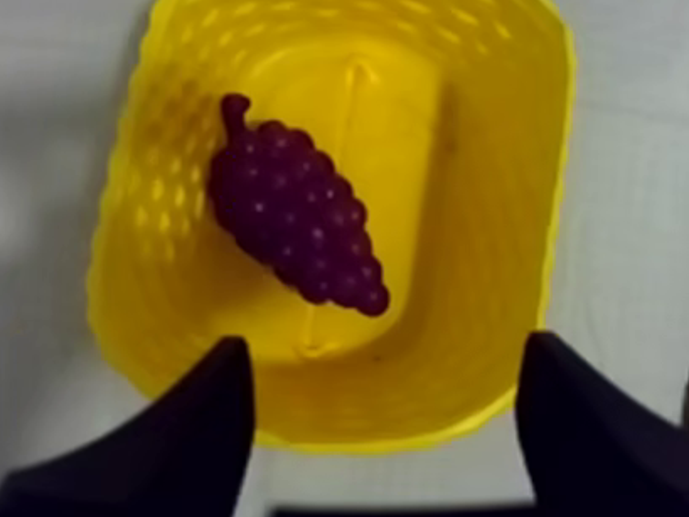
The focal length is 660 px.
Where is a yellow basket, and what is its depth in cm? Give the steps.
Location: (544, 122)
Opposite edges: (114, 148), (557, 225)
Size in the image = sqrt((557 - 114)^2 + (225 - 148)^2) = 450 px
Actual size: about 19.0 cm
Depth = focal length * actual size / size in the image = 660 * 19.0 / 450 = 27.9 cm
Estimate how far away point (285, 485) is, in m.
0.36
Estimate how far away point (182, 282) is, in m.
0.34
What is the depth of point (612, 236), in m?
0.38
